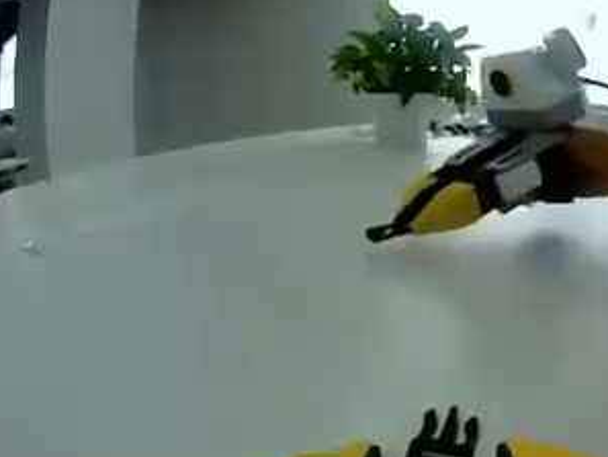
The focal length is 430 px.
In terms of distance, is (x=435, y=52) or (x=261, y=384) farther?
(x=435, y=52)

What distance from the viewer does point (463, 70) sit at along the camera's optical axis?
0.978m

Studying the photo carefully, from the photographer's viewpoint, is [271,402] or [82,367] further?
[82,367]

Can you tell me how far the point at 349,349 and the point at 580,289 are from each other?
146 millimetres

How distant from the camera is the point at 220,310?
23.0 cm

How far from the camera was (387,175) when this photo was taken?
0.595 meters

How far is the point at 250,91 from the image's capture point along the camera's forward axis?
9.598 ft

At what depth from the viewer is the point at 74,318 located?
0.226m

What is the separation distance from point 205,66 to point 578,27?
2.538 meters

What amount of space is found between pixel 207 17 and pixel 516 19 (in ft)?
7.205

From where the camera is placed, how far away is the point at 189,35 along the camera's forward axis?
3.122 meters

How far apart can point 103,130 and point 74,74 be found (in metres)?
0.423

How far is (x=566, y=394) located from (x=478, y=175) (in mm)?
185

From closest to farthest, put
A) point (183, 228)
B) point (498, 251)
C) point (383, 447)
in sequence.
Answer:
1. point (383, 447)
2. point (498, 251)
3. point (183, 228)

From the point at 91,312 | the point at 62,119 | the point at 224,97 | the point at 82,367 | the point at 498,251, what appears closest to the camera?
the point at 82,367

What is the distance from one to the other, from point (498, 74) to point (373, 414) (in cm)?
28.6

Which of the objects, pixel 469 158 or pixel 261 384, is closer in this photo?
pixel 261 384

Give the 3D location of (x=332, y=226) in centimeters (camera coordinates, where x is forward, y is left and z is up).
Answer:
(37.0, -2.4, 0.2)

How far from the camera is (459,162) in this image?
0.329 meters

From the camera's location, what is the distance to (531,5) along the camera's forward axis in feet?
6.434

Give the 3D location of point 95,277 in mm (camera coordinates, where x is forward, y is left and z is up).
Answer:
(285, 152, -32)

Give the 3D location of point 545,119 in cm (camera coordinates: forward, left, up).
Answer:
(29.1, -18.2, 8.7)

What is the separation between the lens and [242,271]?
0.281 metres
